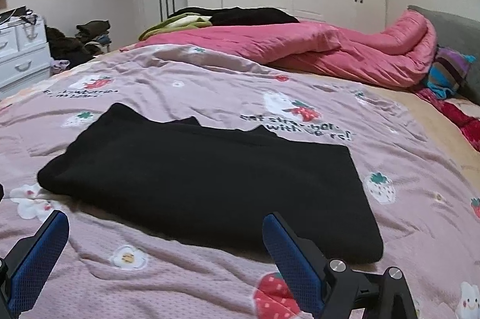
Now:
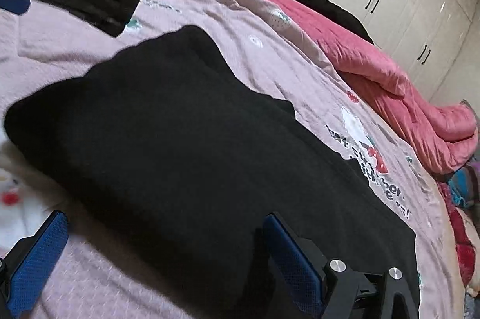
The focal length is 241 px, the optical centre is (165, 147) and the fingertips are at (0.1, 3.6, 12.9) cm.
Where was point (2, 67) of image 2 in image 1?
[24, 164]
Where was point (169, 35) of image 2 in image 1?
[103, 115]
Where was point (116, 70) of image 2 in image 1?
[80, 143]
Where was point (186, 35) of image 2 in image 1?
[111, 112]
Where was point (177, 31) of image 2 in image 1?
[107, 111]
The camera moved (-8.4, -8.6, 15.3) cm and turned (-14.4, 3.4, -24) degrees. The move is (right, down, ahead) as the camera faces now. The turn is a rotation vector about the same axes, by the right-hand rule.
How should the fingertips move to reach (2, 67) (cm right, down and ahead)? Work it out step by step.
Match in image 1: (24, 164)
Lens distortion: too large to triangulate
Estimated depth ≈ 16.7 cm
Right of the camera ≈ -14.4 cm
Down from the camera ≈ -7.1 cm
From the fingertips = (right, down, depth) − fingertips = (-14.4, -7.1, 16.7) − (0.1, 3.6, 12.9) = (-14.5, -10.7, 3.8) cm
Between the fingers? no
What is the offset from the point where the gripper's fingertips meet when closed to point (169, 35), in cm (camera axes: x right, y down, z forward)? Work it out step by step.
Match in image 1: (103, 115)
Lens distortion: too large to triangulate
Estimated depth ≈ 21.9 cm
Right of the camera ≈ 0.4 cm
Down from the camera ≈ -11.0 cm
From the fingertips = (right, down, depth) − fingertips = (0.4, -11.0, 21.9) − (0.1, 3.6, 12.9) = (0.3, -14.6, 9.0) cm
Between the fingers? no
